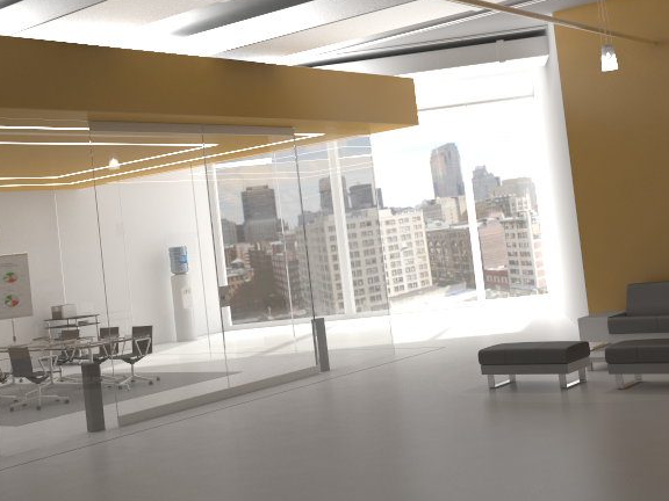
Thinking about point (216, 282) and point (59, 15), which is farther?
point (216, 282)

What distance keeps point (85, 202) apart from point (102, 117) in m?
0.92

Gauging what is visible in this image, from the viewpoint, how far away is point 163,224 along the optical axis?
11.7m

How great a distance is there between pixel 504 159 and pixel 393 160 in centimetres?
239

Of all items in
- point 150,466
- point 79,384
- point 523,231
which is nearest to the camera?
point 150,466

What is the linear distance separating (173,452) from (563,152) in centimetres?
798

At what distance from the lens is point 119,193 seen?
11.2 meters

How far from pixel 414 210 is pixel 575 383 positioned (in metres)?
12.1

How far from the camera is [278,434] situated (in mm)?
9549

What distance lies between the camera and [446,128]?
73.0 ft

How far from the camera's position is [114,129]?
11.2 metres

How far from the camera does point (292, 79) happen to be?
12911mm

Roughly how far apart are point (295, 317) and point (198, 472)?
17.2 ft

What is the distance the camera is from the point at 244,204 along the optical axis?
1277cm

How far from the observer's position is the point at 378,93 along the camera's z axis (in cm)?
1439

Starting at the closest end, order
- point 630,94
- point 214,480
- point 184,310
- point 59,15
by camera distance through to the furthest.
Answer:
point 214,480 < point 59,15 < point 184,310 < point 630,94

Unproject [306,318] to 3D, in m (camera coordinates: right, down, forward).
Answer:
(-0.37, 0.89, 13.54)

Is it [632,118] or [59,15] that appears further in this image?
[632,118]

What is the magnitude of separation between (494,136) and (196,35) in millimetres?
11238

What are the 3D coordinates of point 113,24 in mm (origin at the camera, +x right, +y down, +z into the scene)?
(-2218, -2263, 10174)

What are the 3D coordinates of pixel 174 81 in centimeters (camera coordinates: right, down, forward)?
(-177, -187, 1130)

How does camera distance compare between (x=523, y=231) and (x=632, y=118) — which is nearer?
(x=632, y=118)

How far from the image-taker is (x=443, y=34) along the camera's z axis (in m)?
14.7
